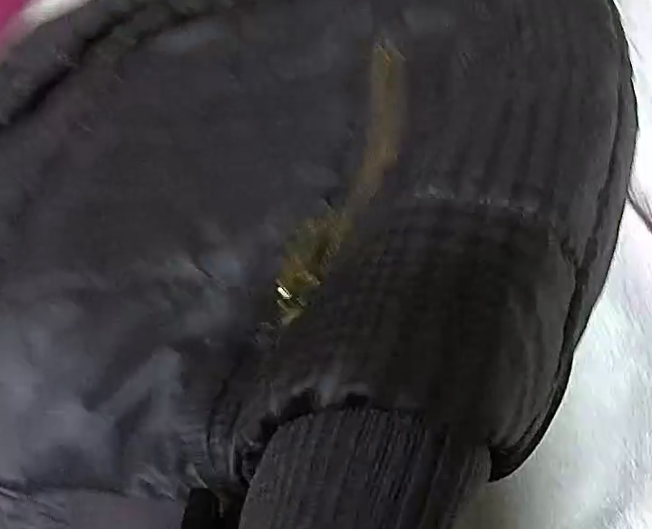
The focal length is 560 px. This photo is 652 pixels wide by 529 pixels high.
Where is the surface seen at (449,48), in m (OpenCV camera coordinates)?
(0.046, -0.079, 0.188)

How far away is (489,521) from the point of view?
0.12 m

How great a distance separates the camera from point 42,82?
368 mm

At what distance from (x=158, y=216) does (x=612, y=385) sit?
0.510ft

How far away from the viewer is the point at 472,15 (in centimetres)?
19.9

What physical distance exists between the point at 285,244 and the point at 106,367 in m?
0.06

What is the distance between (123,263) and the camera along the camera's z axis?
0.18m

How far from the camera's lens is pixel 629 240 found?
0.15 metres

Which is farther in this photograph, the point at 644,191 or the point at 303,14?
the point at 303,14

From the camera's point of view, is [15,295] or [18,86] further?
[18,86]

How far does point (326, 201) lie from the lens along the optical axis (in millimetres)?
169

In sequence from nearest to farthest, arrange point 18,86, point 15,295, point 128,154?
point 15,295, point 128,154, point 18,86

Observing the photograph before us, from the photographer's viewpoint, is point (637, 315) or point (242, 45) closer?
point (637, 315)

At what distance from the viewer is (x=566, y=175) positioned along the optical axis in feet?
0.42

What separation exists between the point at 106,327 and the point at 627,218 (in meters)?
0.17

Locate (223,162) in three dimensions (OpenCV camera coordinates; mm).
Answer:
(-37, -38, 203)

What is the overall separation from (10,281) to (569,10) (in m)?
0.24

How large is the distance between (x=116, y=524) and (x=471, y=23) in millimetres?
212

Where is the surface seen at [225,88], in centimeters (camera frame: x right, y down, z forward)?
(-4.3, -8.1, 24.2)

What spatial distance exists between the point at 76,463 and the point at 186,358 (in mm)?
51

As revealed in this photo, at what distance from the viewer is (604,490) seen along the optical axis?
112 millimetres

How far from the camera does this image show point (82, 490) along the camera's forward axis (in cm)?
15.1

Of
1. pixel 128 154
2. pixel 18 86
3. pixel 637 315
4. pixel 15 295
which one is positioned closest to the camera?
pixel 637 315
